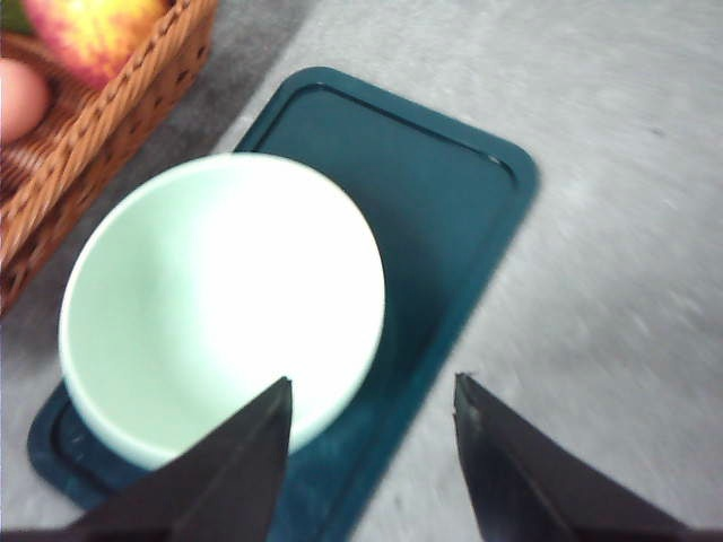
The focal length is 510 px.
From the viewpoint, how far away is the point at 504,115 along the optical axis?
11.46 inches

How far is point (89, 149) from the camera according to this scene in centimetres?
23.4

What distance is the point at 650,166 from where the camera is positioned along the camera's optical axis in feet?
0.896

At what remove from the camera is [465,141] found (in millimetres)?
279

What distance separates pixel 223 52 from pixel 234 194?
0.450 feet

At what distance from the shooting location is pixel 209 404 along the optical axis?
0.765ft

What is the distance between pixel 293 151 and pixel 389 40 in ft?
0.311

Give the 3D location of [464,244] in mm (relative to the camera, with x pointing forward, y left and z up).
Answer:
(264, -48, 13)

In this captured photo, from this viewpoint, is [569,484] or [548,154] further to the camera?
[548,154]

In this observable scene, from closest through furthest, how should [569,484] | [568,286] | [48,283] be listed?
[569,484]
[568,286]
[48,283]

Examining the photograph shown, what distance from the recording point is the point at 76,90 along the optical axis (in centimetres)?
31.3

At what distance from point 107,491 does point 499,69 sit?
30.4 centimetres

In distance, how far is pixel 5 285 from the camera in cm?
25.6

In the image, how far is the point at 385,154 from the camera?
0.287 m

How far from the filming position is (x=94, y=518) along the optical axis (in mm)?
69

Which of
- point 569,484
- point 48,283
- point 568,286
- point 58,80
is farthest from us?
point 58,80

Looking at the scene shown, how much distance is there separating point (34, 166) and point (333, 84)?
18.1cm

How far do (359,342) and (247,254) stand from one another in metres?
0.088

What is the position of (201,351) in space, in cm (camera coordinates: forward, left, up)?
(25.1, 8.3, -4.0)

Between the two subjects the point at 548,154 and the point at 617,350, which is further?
the point at 548,154

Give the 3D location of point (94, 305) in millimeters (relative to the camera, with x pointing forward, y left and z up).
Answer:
(216, 116, -15)

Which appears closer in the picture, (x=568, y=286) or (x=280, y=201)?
(x=280, y=201)

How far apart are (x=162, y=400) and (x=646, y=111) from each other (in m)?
0.290
